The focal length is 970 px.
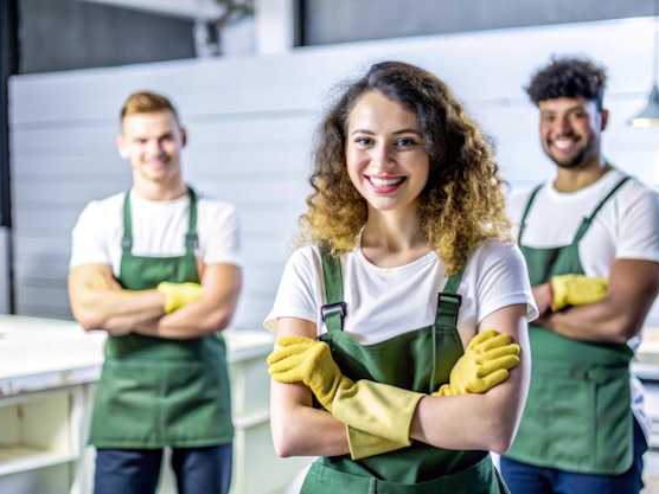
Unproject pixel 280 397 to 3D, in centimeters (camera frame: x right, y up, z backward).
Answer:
(-9, -28, -180)

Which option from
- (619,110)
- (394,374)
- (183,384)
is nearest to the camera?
(394,374)

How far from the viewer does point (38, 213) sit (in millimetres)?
5811

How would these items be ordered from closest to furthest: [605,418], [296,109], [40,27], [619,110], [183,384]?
[605,418] < [183,384] < [619,110] < [296,109] < [40,27]

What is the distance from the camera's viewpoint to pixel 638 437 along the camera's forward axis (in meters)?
2.69

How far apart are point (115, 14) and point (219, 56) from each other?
84cm

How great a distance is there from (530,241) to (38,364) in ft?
5.49

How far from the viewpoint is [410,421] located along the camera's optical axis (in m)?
1.69

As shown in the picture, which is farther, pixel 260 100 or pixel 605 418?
pixel 260 100

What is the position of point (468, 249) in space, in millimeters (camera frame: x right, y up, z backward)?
(264, -4, -1828)

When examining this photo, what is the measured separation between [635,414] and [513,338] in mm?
1120

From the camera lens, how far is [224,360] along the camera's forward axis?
328 cm

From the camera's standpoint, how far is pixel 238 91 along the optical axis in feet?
16.6

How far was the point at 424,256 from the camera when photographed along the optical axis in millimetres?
1844

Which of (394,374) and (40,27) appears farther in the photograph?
(40,27)

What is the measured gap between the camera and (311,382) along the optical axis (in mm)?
1737

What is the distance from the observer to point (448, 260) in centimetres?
180

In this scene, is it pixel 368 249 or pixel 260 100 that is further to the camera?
pixel 260 100

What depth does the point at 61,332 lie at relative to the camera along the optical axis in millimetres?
4324

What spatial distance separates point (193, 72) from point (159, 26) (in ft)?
3.13

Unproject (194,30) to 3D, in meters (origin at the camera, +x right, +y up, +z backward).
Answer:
(-0.81, 1.31, -5.84)

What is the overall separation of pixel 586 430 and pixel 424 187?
3.68 ft

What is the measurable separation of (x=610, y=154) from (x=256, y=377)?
1.79 meters
